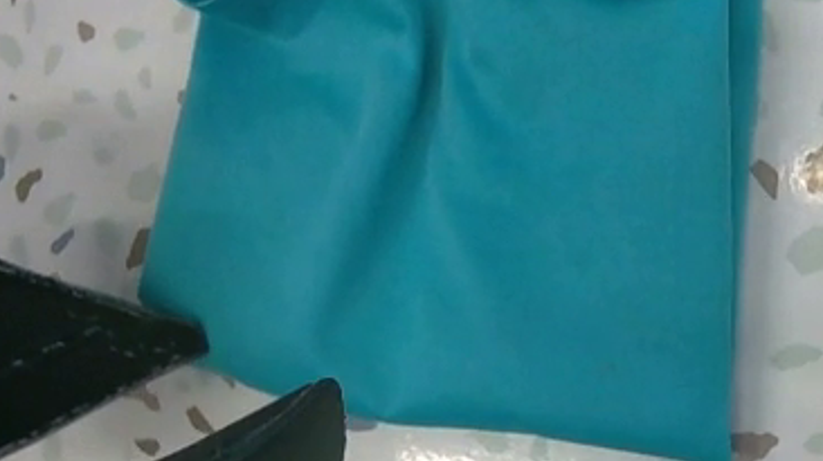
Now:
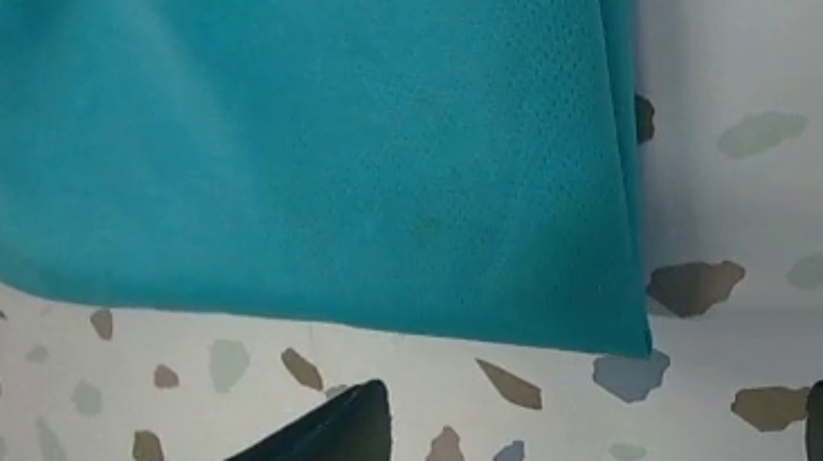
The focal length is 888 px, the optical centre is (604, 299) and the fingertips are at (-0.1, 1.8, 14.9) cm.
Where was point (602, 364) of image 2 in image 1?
out of view
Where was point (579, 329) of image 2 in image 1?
[684, 440]
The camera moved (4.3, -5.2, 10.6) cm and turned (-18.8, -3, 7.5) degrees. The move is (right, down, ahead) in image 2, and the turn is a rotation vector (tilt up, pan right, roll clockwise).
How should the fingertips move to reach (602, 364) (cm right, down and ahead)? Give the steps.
In image 1: out of view, so can't triangulate
Depth ~ 19.8 cm
Right of the camera = (x - centre x) * depth / focal length = (602 - 604) * 19.8 / 888 = 0.0 cm
Down from the camera = (y - centre y) * depth / focal length = (364 - 299) * 19.8 / 888 = 1.4 cm
From the fingertips = (right, down, depth) - fingertips = (0.0, 1.4, 19.8) - (-0.1, 1.8, 14.9) = (0.1, -0.4, 4.9) cm
Is that point where the fingertips would close? no
